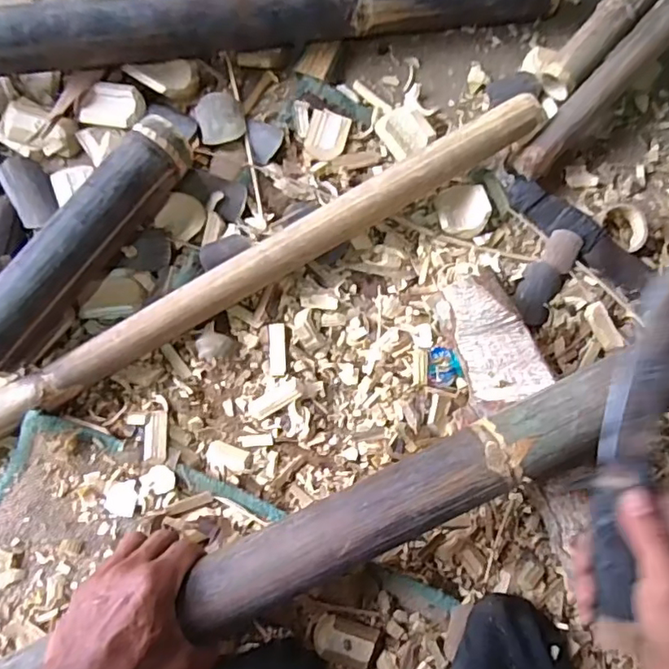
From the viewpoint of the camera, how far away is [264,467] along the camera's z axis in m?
0.515

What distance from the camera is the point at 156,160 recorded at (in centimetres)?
52.1

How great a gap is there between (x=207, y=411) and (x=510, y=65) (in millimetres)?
495

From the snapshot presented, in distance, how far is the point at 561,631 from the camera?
0.470 m

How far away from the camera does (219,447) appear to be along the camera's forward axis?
1.711 feet

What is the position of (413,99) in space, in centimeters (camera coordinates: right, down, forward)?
(8.6, -24.4, 61.0)

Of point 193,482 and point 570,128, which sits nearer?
point 193,482

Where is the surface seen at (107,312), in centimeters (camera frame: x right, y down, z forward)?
(-21.0, -1.6, 53.2)

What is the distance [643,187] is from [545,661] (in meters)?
0.494

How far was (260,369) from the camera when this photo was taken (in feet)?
1.752

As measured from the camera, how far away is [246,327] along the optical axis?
542mm

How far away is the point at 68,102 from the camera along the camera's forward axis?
1.887 ft

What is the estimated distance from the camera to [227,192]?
56.6 centimetres

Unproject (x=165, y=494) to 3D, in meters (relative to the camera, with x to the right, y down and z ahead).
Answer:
(-0.151, 0.146, 0.495)

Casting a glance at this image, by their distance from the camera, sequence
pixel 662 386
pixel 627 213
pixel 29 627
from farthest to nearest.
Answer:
pixel 627 213
pixel 29 627
pixel 662 386

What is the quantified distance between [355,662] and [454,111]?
0.560m

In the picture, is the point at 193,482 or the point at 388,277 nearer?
the point at 193,482

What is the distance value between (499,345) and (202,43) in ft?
1.328

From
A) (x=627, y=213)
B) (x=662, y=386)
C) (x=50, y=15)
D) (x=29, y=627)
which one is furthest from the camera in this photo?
(x=627, y=213)

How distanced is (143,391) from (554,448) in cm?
36.8

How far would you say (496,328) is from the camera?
0.498 m

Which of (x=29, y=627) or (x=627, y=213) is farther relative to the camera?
(x=627, y=213)

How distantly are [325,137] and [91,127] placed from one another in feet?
0.747
